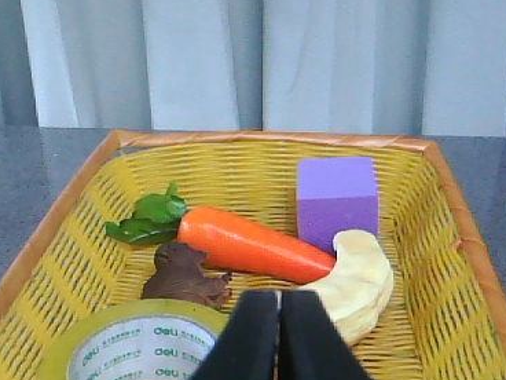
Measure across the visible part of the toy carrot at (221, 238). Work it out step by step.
True size ≈ 4.0 cm
Endpoints: (214, 265), (229, 212)
Size in the image = √((229 - 214)² + (265 - 212)²) = 55 px
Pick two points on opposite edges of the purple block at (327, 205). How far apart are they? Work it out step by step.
True size ≈ 5.7 cm
Endpoints: (297, 205), (377, 205)
Size in the image = 377 - 297 = 80 px
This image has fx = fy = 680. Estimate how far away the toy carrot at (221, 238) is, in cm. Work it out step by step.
Distance = focal length × true size / size in the image = 680 × 4.0 / 55 = 49.5 cm
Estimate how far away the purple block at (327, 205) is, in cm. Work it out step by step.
Distance = focal length × true size / size in the image = 680 × 5.7 / 80 = 48.5 cm
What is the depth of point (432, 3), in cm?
68.4
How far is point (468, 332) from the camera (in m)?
0.39
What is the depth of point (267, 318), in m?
0.10
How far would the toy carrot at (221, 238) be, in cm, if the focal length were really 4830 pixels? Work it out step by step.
Distance = focal length × true size / size in the image = 4830 × 4.0 / 55 = 351.3 cm
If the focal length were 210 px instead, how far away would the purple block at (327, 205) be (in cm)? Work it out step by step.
Distance = focal length × true size / size in the image = 210 × 5.7 / 80 = 15.0 cm
